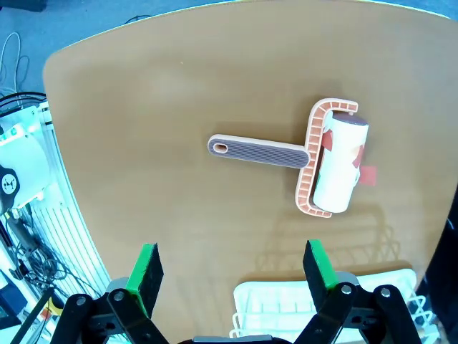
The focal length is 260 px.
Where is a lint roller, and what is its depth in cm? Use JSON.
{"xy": [225, 146], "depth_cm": 29.7}
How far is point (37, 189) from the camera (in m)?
0.44
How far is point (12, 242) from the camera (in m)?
0.61
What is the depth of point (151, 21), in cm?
25.5
